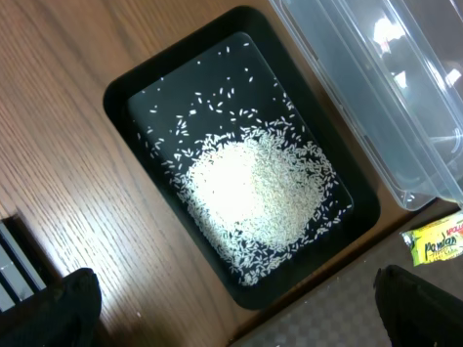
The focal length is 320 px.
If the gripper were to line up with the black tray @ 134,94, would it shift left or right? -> Left
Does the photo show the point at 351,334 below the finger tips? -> Yes
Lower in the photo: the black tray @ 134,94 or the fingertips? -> The fingertips
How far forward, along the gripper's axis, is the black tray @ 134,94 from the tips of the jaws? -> 0.267 m
